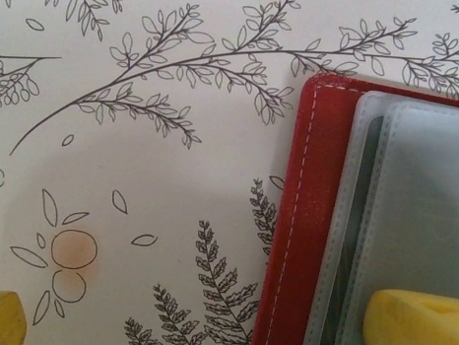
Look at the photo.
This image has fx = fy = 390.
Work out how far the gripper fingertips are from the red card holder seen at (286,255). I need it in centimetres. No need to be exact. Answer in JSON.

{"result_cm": 2}

